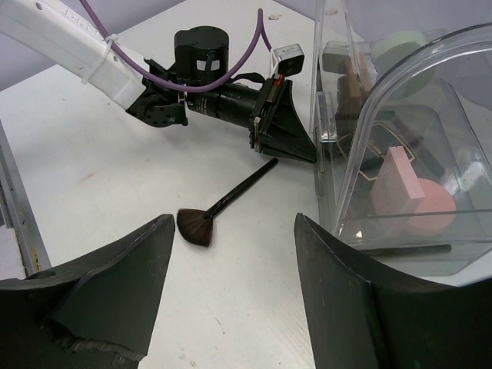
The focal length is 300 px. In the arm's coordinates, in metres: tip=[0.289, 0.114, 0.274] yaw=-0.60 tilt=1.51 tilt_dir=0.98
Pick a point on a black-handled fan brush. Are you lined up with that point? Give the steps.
Black-handled fan brush: at (195, 223)
Spot straight below the gripper: (264, 327)
Offset right in the picture ≈ -0.095 m
Offset up in the picture ≈ 0.140 m
Picture right, in the arm's axes = (cos(yaw), sin(yaw)) = (cos(-0.60), sin(-0.60)) = (0.825, -0.565)
Picture up, in the arm's axes = (-sin(yaw), cos(yaw)) = (0.565, 0.825)
Move = offset right · picture right + offset up · picture up = -0.095 · (0.825, -0.565) + 0.140 · (0.565, 0.825) = (0.001, 0.169) m
Target = tip + move = (0.289, 0.114) + (0.001, 0.169) = (0.290, 0.283) m
Distance to move = √(0.001² + 0.169²) = 0.169 m
Lined up (within 0.02 m)? 0.169 ≥ 0.02, so no
